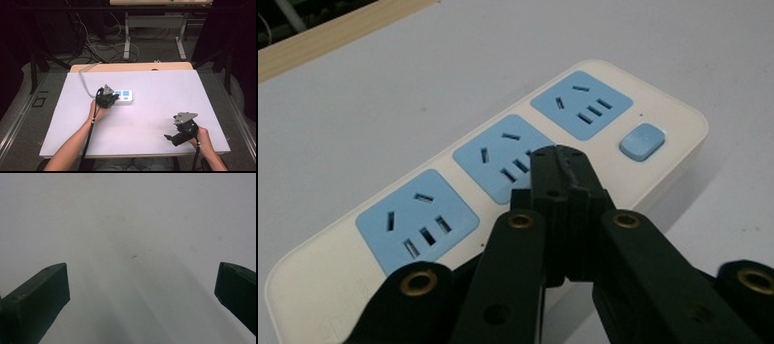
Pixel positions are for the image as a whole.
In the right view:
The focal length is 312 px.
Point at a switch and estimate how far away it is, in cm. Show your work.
Pixel: (643, 141)
Edges: (631, 130), (652, 152)
Size in the image = sqrt((652 - 631)**2 + (152 - 130)**2) = 30 px
True size ~ 1.2 cm
Depth = focal length * true size / size in the image = 312 * 1.2 / 30 = 12.5 cm
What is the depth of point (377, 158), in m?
0.17
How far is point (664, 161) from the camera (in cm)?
11.8
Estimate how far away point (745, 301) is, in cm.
5.5
